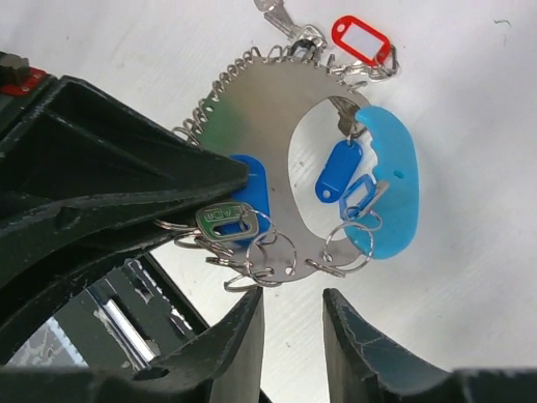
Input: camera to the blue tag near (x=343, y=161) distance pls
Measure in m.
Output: 0.291
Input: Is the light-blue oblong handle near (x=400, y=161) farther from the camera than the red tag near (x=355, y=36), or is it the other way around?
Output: red tag
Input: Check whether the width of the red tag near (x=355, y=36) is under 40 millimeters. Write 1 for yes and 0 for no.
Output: 1
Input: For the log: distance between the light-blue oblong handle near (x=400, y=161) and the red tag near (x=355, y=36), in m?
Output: 0.126
